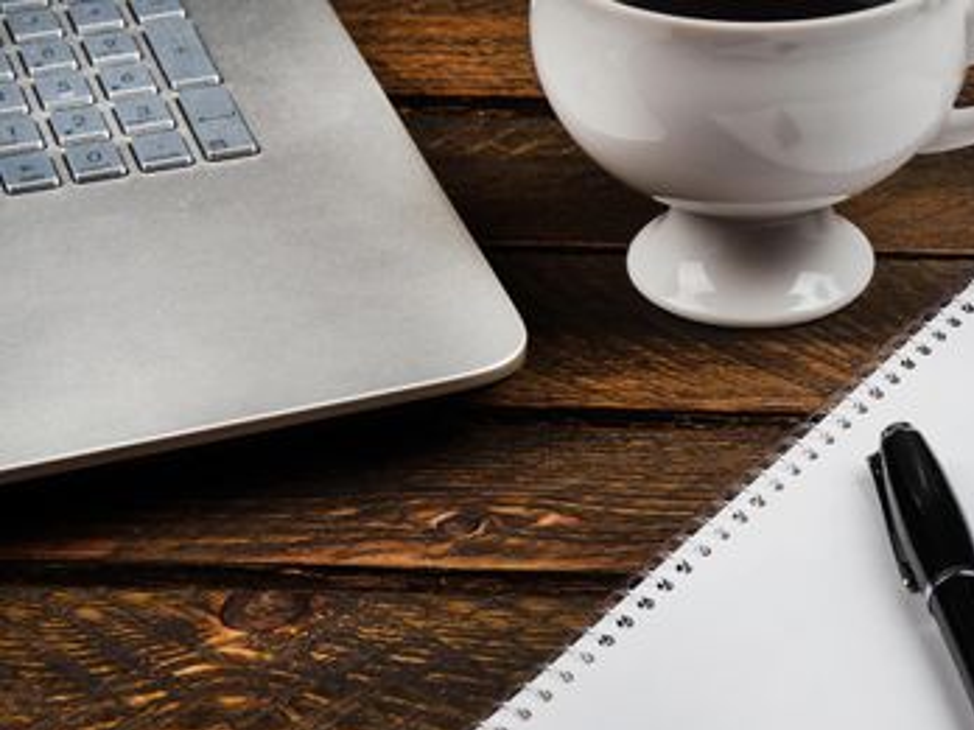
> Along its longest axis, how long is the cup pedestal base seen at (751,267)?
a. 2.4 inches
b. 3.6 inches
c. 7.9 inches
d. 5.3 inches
a.
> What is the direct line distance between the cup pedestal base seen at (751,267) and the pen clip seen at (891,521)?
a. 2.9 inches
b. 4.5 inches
b.
